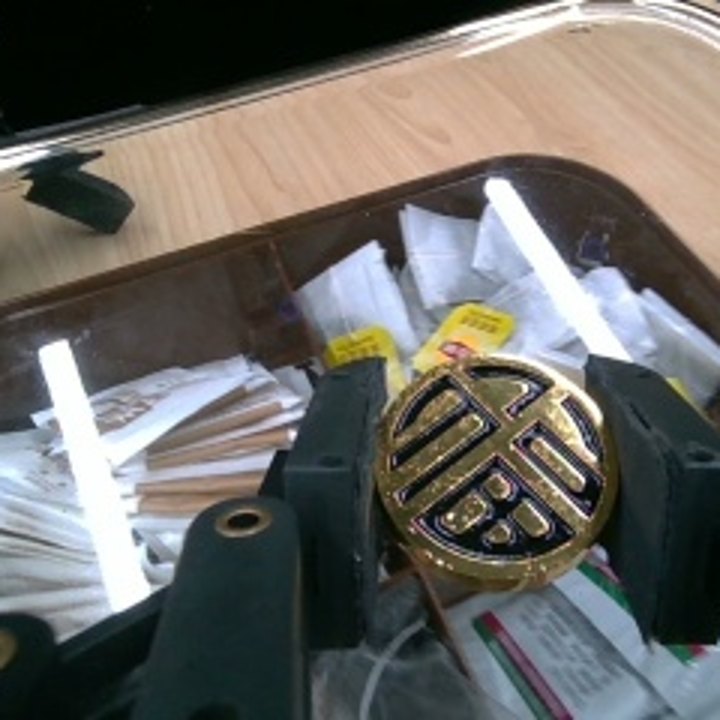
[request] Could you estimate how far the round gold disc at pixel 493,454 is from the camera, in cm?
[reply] 9cm
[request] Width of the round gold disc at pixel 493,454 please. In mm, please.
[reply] 31mm
